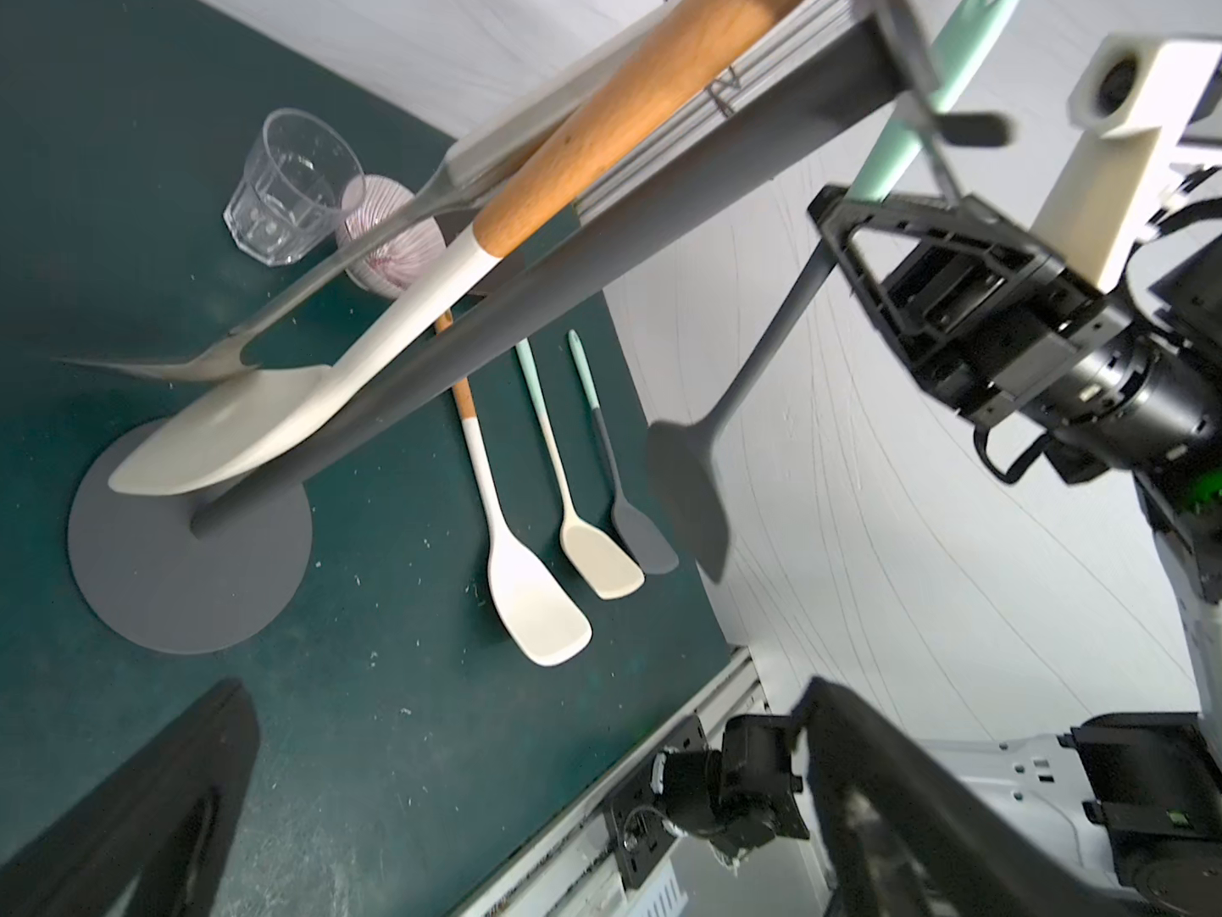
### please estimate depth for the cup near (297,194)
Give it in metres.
Close to 0.412 m.

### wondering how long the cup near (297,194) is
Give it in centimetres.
I make the cup near (297,194) about 11.4 cm.

